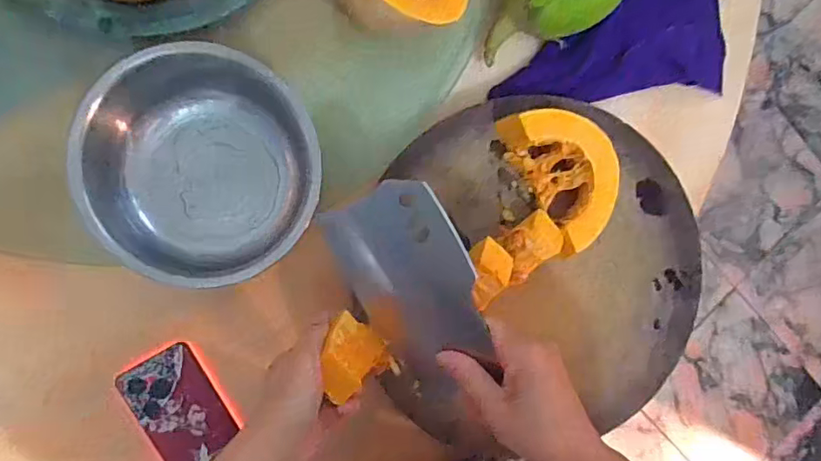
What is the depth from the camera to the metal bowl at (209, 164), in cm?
48.3
